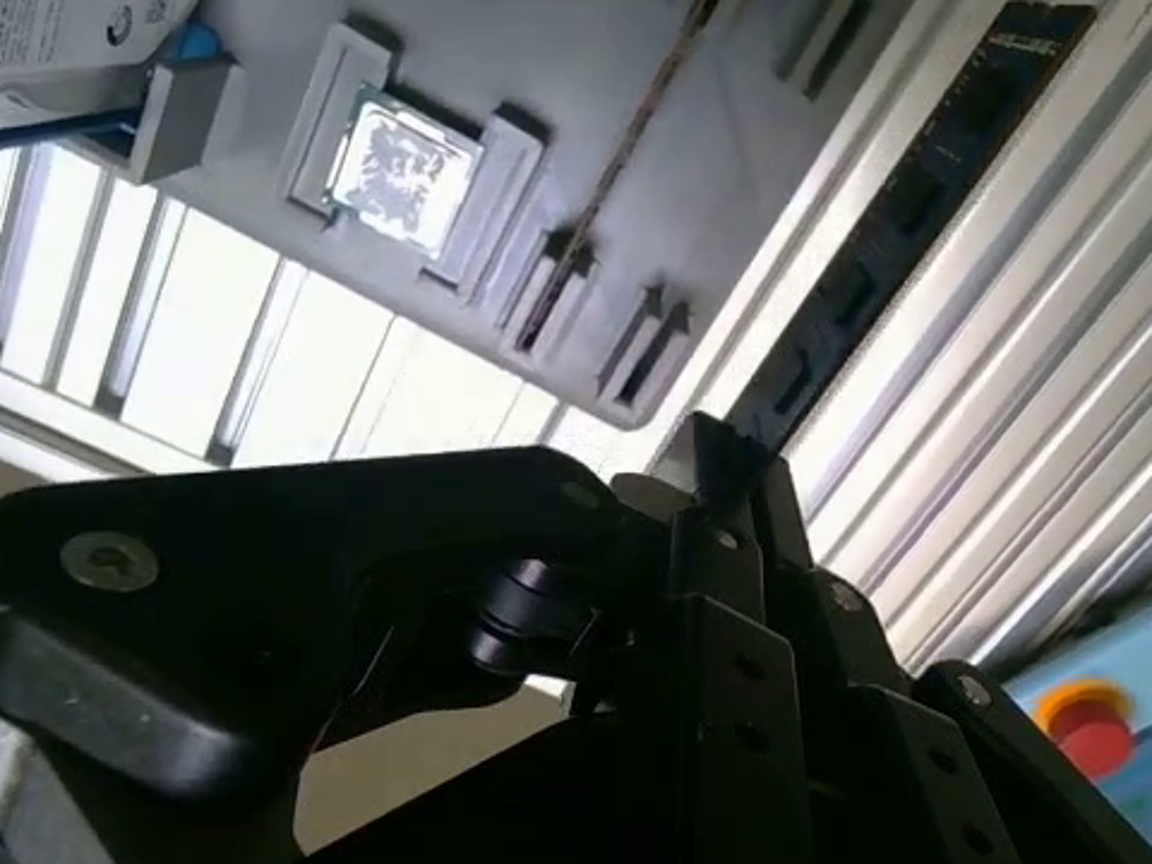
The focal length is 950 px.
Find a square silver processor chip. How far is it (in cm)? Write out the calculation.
Position in the image: (402, 169)
Edge pixels: (342, 144), (460, 203)
Apparent span = √((460 - 342)² + (203 - 144)²) = 132 px
Actual span ≈ 3.6 cm
Depth = focal length × actual span / apparent span = 950 × 3.6 / 132 = 25.9 cm
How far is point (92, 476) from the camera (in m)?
0.34
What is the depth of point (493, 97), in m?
0.27
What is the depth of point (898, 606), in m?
0.38
